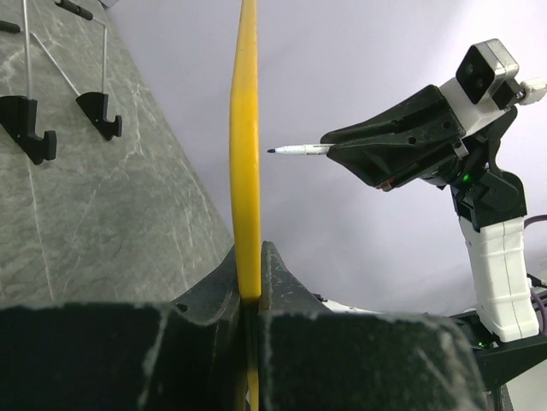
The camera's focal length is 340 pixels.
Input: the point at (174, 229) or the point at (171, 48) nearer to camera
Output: point at (174, 229)
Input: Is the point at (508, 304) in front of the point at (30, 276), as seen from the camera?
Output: nope
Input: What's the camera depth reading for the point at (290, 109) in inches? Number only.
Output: 29.3
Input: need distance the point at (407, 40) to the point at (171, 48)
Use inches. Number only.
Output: 20.3
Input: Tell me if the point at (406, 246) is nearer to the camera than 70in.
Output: yep
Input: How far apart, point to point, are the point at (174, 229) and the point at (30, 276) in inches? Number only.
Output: 10.5
